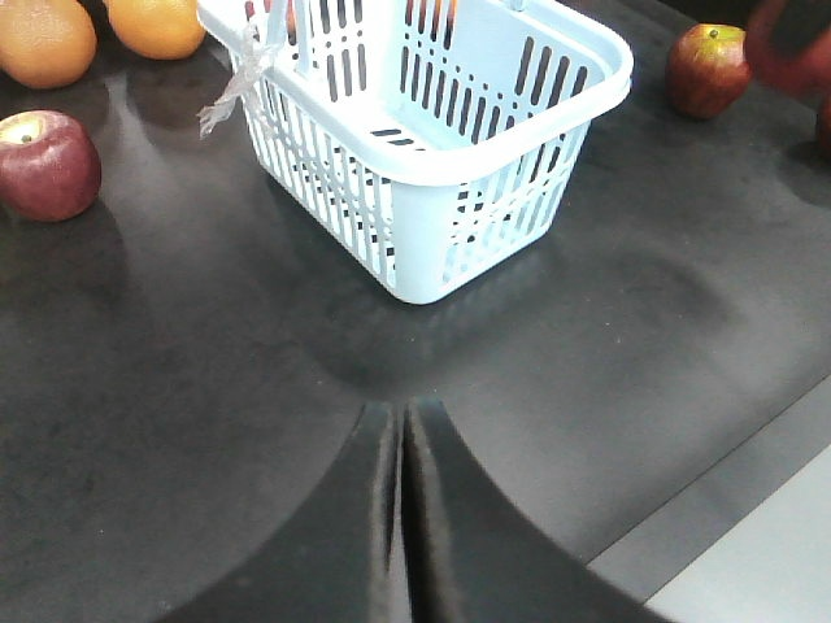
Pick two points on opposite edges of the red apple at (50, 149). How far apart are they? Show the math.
Real size ≈ 8.3 cm
Endpoints: (50, 110), (50, 221)
Apparent size = 221 - 110 = 111 px
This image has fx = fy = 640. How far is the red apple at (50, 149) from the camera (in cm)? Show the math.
Depth = focal length * real size / apparent size = 640 * 8.3 / 111 = 47.9 cm
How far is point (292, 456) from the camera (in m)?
0.380
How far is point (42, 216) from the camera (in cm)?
49.0
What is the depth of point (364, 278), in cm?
47.3
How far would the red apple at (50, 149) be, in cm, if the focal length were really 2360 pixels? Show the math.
Depth = focal length * real size / apparent size = 2360 * 8.3 / 111 = 176.5 cm
